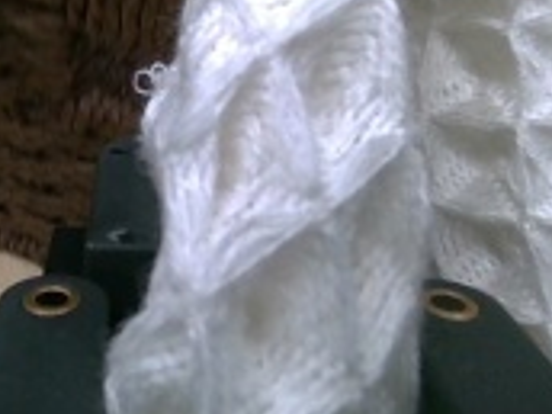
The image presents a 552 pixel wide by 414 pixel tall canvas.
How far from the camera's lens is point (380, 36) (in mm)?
64

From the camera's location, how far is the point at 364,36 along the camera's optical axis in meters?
0.064

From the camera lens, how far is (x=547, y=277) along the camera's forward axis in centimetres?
10.6

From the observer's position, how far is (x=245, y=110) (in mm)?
63

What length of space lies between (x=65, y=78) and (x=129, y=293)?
69 millimetres

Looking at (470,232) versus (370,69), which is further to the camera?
(470,232)

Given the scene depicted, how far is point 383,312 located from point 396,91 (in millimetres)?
20

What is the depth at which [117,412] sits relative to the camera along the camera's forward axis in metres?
0.063

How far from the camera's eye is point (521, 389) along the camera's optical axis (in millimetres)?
70

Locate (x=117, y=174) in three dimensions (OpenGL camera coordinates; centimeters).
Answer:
(-2.3, 0.5, -9.8)

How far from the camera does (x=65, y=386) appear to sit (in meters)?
0.063

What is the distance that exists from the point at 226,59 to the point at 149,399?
31mm

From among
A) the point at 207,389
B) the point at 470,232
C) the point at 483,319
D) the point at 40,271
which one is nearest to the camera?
the point at 207,389

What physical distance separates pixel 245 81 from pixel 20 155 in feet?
0.394

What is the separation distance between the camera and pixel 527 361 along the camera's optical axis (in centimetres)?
7.5

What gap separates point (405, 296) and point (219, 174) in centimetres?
2.0

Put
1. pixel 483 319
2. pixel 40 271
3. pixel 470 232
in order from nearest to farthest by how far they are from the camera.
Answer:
pixel 483 319
pixel 470 232
pixel 40 271

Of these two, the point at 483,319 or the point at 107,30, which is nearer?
the point at 483,319

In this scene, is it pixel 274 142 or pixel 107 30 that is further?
pixel 107 30

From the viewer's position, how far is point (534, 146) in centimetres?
9.7

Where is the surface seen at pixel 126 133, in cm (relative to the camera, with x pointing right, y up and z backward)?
(-3.2, 1.6, -14.6)

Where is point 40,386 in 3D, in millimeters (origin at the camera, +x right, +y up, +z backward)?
(-22, -17, -63)
